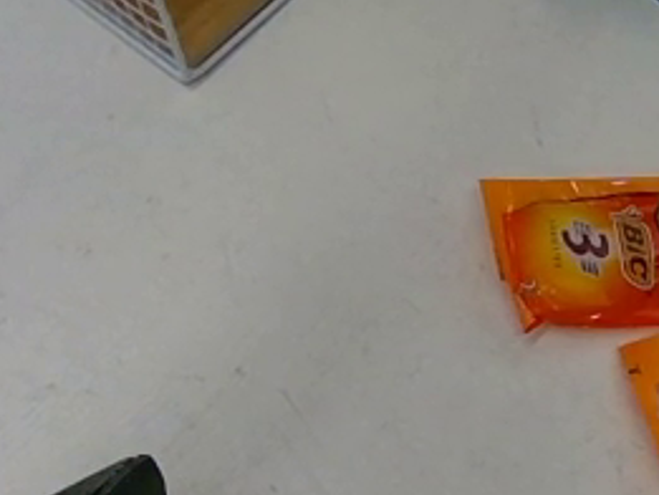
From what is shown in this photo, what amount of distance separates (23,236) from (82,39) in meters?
0.110

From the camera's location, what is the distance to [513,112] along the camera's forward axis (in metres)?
0.476

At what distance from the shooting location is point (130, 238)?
1.534 feet

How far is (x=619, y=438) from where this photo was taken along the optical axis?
1.301ft

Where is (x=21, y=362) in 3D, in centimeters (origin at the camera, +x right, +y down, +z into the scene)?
(-13.1, 5.1, 44.5)

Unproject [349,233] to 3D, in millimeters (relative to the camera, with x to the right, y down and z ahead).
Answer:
(10, -6, 456)

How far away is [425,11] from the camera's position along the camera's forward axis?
0.509m

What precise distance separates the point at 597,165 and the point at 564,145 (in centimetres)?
1.8

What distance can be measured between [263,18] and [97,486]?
0.409m

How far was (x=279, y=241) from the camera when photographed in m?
0.458

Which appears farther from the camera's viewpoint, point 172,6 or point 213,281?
point 172,6

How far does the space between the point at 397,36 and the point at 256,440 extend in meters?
0.213

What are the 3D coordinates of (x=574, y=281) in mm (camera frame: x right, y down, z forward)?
(103, 14, 412)

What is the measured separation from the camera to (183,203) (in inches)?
18.63

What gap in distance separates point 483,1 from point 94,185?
8.25 inches

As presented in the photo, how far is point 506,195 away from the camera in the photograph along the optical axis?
1.425ft

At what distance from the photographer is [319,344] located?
43.2 centimetres

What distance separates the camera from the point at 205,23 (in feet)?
1.654

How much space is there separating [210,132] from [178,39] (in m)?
0.044

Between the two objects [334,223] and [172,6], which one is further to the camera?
[172,6]
